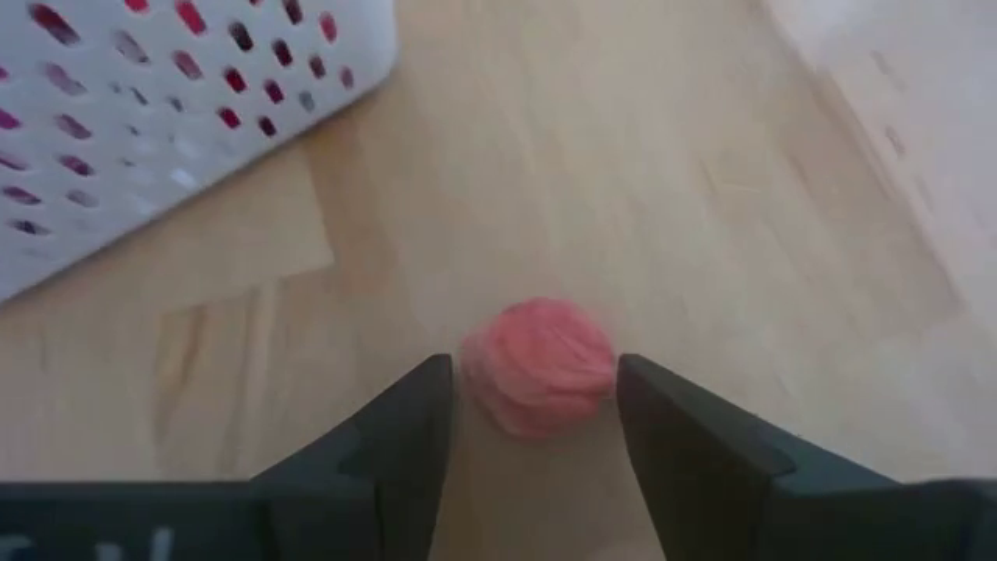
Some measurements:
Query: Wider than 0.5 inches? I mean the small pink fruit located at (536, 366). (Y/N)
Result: Y
